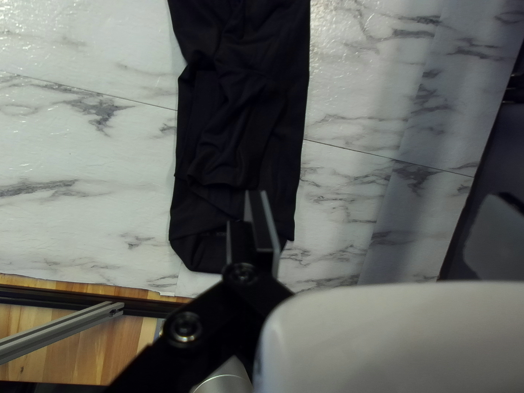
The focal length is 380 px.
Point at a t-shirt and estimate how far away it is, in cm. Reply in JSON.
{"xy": [242, 124], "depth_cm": 50.2}
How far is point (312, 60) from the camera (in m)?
0.552
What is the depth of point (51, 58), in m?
0.488
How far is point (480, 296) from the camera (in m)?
0.077
